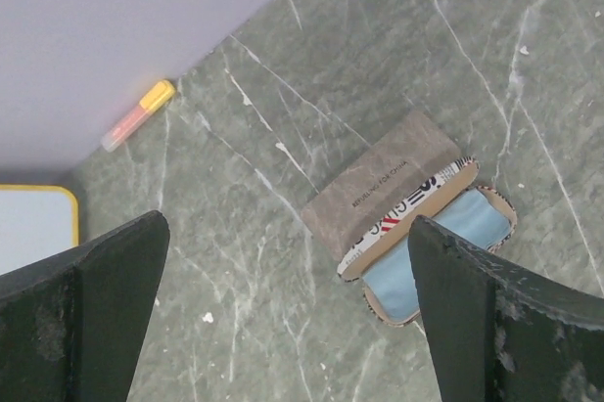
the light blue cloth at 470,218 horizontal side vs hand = right
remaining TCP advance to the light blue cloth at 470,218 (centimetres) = 13.4
